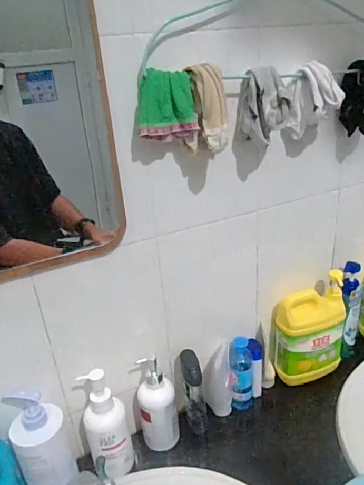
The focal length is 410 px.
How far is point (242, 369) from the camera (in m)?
0.823
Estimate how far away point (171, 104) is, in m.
0.557
